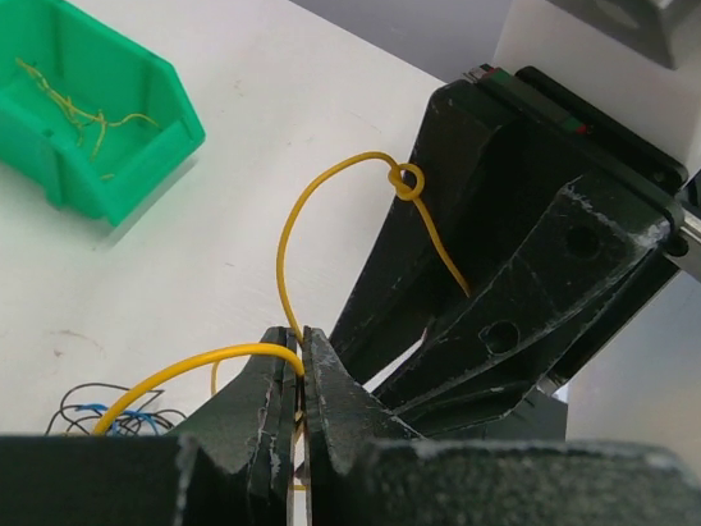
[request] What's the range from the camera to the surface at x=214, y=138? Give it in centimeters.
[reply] 50.4 centimeters
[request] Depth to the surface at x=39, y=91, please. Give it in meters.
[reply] 0.459 meters
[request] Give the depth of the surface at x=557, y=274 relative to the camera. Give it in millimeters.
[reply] 138 millimeters
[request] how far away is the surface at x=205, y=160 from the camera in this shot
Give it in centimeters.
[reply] 48.7 centimeters
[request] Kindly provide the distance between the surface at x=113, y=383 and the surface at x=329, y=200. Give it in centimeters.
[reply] 25.0 centimeters
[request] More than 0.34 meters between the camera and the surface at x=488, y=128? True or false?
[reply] false
